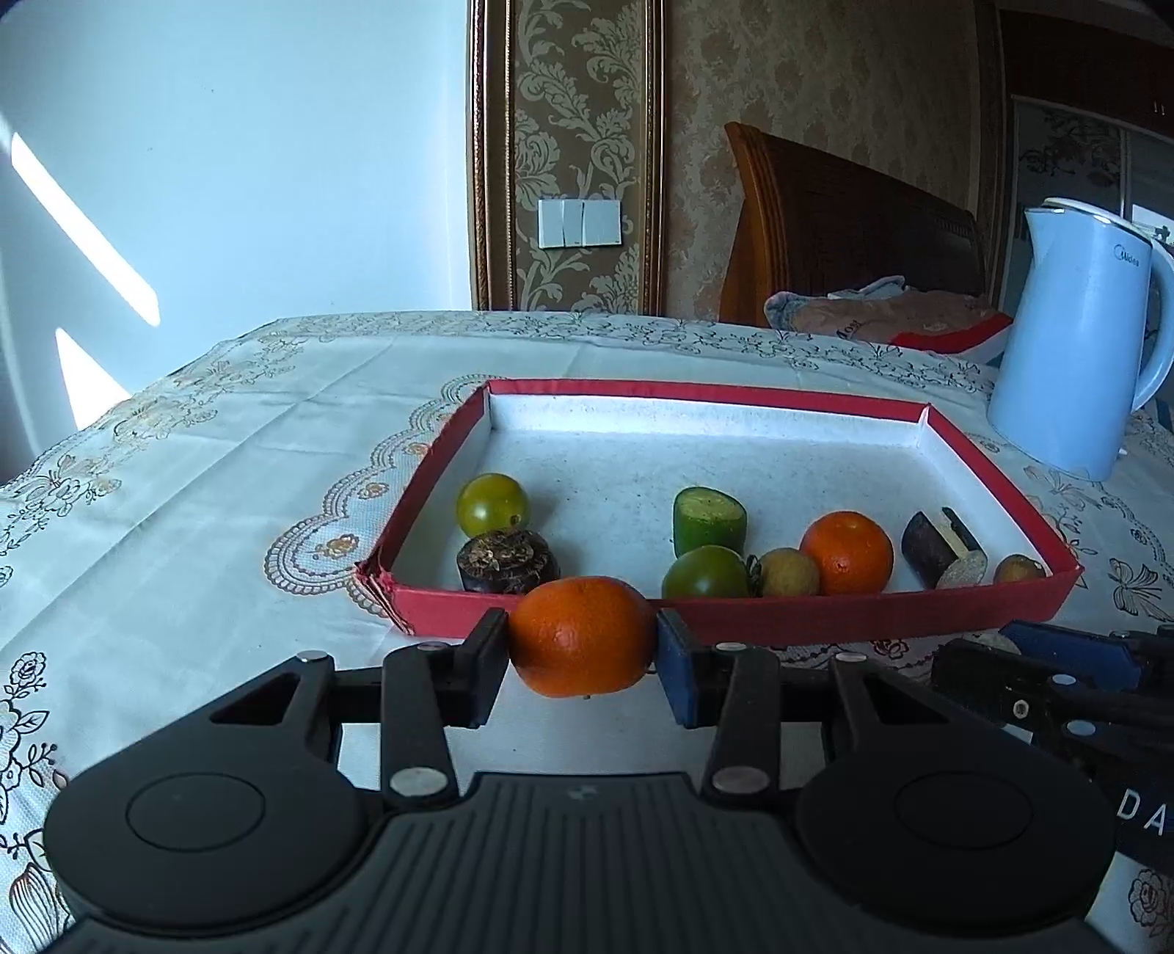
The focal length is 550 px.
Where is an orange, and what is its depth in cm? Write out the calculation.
Position in the image: (580, 634)
Edges: (578, 577), (586, 694)
Apparent span = sqrt((586 - 578)^2 + (694 - 577)^2) = 117 px
Real span: about 3.1 cm
Distance from the camera = focal length * real span / apparent span = 550 * 3.1 / 117 = 14.6 cm
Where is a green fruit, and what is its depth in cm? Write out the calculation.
Position in the image: (491, 501)
Edges: (456, 509), (527, 497)
Apparent span = sqrt((527 - 456)^2 + (509 - 497)^2) = 72 px
Real span: about 3.2 cm
Distance from the camera = focal length * real span / apparent span = 550 * 3.2 / 72 = 24.4 cm
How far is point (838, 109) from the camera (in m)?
1.210
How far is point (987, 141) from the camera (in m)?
1.734
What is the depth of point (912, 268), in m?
1.521
